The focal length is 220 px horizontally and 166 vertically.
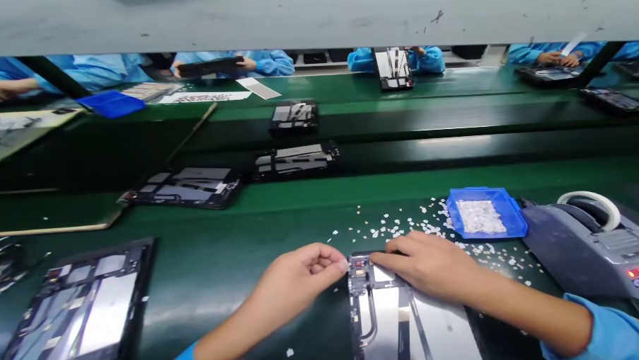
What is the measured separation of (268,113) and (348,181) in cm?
51.2

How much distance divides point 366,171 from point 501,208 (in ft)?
1.143

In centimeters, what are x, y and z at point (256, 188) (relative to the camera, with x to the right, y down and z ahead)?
(-14.9, 2.7, 62.0)

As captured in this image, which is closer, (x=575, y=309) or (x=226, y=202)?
(x=575, y=309)

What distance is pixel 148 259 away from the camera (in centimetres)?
53.7

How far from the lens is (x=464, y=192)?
0.441 m

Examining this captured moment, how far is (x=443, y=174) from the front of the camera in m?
0.544

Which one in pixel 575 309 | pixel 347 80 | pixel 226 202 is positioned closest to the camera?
pixel 575 309

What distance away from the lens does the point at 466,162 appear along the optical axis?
0.557 meters

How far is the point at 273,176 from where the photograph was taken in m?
0.644

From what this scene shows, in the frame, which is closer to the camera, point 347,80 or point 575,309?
point 575,309

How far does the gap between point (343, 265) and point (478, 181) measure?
0.466m

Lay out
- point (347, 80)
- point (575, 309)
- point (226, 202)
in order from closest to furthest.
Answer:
point (575, 309)
point (226, 202)
point (347, 80)

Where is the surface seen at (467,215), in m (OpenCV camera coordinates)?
(0.331, 0.106, 0.446)

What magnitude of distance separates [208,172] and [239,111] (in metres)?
0.402

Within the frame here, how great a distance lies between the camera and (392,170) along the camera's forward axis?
0.597 metres

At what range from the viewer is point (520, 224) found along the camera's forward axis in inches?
14.30

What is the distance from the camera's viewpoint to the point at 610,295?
0.285 m

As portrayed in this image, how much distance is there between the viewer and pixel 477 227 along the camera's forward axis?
421mm

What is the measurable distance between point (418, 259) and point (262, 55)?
145.5 cm

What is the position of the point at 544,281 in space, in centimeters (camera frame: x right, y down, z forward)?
(40.7, 24.7, 32.9)

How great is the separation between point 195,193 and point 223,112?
494mm
